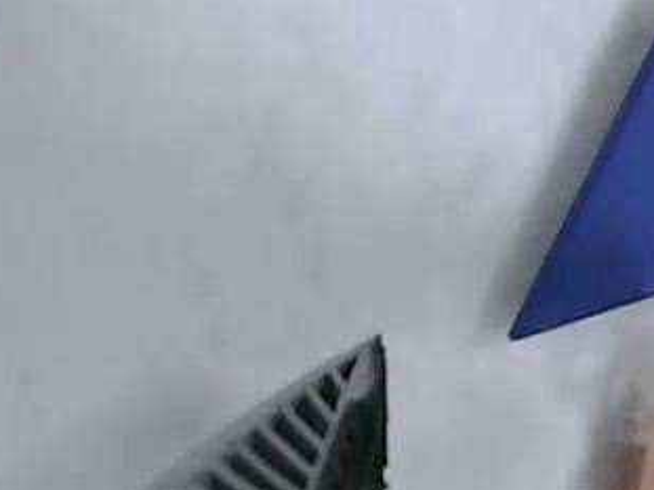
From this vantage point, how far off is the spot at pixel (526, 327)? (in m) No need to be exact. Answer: 0.13 m
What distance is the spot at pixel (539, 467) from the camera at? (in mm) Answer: 142 mm
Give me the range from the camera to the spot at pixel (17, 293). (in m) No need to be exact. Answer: 0.15 m
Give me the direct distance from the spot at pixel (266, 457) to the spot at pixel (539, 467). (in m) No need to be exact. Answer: 0.05 m
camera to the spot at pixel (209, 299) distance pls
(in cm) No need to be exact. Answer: 15 cm
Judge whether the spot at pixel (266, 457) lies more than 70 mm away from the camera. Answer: yep
